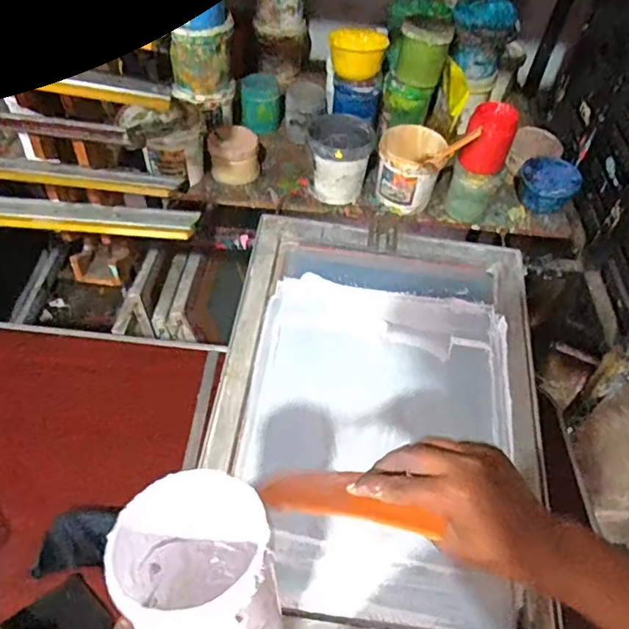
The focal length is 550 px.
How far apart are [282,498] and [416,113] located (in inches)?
33.96

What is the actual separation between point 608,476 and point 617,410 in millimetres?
208

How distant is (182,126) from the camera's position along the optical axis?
97.1 cm

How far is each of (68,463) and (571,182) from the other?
3.246ft

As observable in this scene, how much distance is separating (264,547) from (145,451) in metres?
0.567

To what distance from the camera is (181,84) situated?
1.030 metres

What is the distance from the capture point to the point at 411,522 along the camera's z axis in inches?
13.61

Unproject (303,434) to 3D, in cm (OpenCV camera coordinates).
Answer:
(-1.6, 17.5, 79.8)

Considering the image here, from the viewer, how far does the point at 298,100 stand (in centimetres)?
112.7

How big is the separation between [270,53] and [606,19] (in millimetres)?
700

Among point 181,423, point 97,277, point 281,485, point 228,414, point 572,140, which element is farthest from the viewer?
point 572,140

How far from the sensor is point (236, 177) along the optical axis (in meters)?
1.055

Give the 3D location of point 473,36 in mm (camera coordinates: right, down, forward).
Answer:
(315, -551, 1084)

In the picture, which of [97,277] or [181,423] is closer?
[181,423]

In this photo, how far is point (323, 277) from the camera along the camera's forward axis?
0.960m

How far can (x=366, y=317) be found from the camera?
91.9 cm

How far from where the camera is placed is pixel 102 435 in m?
0.826

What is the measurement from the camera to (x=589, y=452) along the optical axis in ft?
4.860

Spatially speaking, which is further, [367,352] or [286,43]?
[286,43]

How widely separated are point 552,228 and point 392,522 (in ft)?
2.898

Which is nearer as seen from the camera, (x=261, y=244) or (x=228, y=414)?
(x=228, y=414)

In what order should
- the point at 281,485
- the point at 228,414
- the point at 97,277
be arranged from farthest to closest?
the point at 97,277 > the point at 228,414 > the point at 281,485

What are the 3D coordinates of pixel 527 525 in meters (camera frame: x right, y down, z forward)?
(0.142, 0.140, 0.363)
